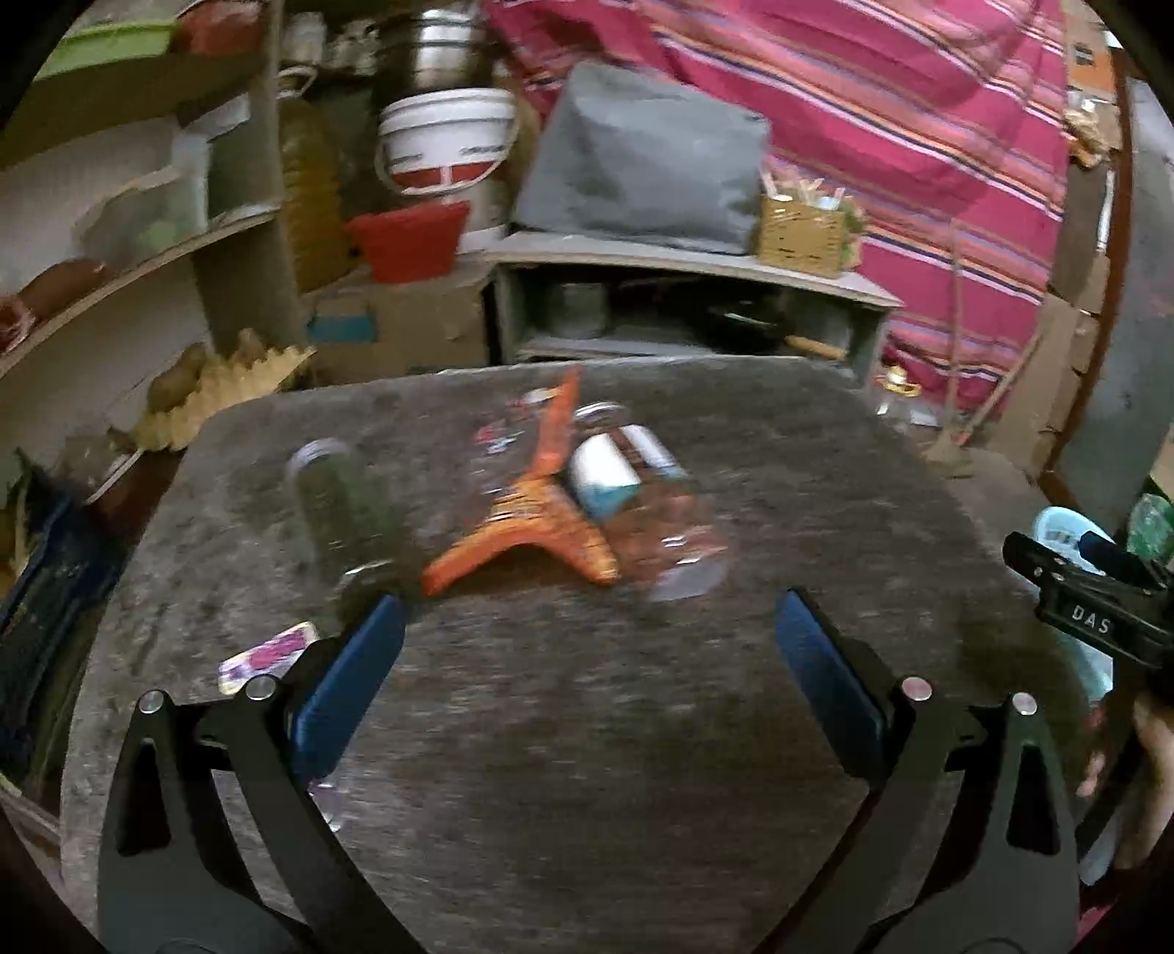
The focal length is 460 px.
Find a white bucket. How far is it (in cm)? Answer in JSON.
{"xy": [446, 140], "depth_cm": 69.1}
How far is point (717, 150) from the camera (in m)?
0.63
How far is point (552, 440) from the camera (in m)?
0.26
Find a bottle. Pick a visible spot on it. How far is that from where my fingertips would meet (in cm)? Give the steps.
Where the fingertips would meet: at (586, 586), depth ≈ 13.1 cm
Bottle: at (629, 485), depth ≈ 24.4 cm
Ahead = object depth − fingertip depth = 24.4 − 13.1 = 11.3 cm
Right of the fingertips ≈ 2.3 cm
Down from the fingertips ≈ -2.5 cm
Straight-line distance = √(ahead² + right² + down²) = √(11.3² + 2.3² + (-2.5)²) = 11.8 cm
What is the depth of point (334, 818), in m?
0.13
